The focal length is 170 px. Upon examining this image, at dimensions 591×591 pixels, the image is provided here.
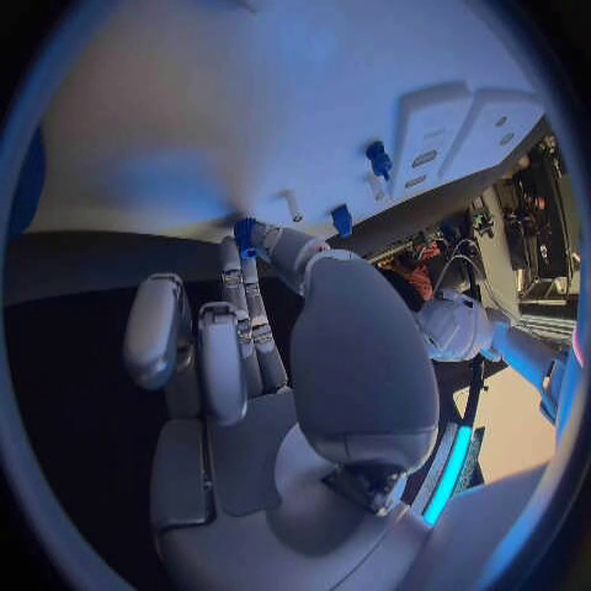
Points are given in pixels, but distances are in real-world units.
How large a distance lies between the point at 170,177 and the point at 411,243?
5.408ft

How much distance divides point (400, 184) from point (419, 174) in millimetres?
22

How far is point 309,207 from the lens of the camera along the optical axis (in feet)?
0.492

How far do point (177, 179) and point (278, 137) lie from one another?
5.6 centimetres

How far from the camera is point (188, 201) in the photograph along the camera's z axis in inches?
3.37

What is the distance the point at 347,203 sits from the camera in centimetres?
16.4

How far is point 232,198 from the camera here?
0.102m

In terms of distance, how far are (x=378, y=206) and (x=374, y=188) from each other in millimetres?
73

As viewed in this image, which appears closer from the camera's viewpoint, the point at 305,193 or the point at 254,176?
the point at 254,176

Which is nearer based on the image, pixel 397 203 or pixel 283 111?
pixel 283 111

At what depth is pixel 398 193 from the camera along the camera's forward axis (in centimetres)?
15.8

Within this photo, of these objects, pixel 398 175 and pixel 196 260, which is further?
pixel 196 260

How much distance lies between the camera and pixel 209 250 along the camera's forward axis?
167 mm

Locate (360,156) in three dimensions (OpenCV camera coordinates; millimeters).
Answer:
(49, -80, 98)

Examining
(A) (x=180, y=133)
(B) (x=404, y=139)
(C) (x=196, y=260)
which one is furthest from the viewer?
(C) (x=196, y=260)

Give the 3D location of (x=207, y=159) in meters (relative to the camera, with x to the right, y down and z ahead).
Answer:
(-0.042, -0.054, 0.066)

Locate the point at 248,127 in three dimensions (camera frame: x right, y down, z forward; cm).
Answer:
(-2.0, -6.1, 5.9)

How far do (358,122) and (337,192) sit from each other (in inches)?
2.75

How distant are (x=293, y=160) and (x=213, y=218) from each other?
0.068 meters

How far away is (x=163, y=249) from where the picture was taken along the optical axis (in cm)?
12.3

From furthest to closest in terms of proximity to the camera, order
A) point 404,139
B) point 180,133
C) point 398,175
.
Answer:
point 398,175, point 404,139, point 180,133

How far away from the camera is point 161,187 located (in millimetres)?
66

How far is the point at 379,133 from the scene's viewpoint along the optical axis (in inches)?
3.05
